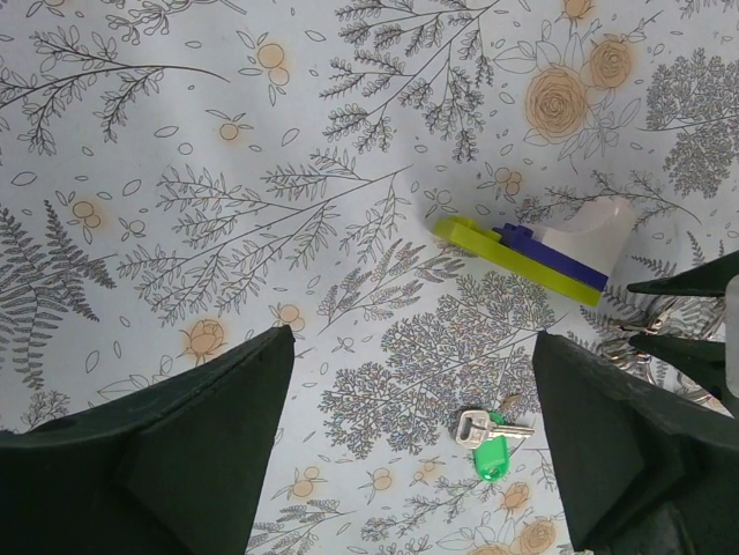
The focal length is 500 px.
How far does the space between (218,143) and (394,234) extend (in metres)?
0.100

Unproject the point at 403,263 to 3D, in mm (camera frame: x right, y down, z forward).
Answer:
(20, -8, 279)

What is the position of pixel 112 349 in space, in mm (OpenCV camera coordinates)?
(-130, 37, 265)

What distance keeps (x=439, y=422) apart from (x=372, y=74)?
20.2 centimetres

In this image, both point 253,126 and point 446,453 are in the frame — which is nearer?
point 253,126

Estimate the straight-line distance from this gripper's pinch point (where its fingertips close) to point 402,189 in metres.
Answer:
0.141

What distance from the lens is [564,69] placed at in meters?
0.272

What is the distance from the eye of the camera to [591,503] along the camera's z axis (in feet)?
0.314

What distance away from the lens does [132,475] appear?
0.237 ft

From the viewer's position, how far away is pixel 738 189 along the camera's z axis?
11.94 inches

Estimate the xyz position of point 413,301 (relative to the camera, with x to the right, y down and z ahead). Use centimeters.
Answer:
(2.6, 1.4, 28.4)

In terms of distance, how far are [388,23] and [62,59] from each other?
0.152 meters

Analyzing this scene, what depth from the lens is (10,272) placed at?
0.825 feet

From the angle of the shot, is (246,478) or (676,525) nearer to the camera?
(676,525)

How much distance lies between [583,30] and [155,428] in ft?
0.963

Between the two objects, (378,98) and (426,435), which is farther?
(426,435)

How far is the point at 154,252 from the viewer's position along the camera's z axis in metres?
0.259

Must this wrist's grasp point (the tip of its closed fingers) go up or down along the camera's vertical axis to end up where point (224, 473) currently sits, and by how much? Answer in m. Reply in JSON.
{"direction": "down", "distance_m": 0.020}

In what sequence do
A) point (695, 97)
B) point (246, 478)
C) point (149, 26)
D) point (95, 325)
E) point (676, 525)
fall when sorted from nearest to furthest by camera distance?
point (676, 525) < point (246, 478) < point (149, 26) < point (95, 325) < point (695, 97)

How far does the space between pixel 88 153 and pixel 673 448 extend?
0.265 meters

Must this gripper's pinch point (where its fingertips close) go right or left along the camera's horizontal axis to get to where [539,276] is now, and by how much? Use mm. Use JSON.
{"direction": "right", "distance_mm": 79}

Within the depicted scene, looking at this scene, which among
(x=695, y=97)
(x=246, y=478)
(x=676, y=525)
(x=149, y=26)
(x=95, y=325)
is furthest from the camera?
(x=695, y=97)

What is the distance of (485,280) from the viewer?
0.288 m

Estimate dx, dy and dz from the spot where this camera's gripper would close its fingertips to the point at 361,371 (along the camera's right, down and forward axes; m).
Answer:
(-0.016, 0.034, 0.138)

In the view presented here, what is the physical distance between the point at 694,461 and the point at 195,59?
0.845 feet

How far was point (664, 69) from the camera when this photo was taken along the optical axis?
0.281 metres

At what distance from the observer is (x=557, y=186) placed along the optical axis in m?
0.284
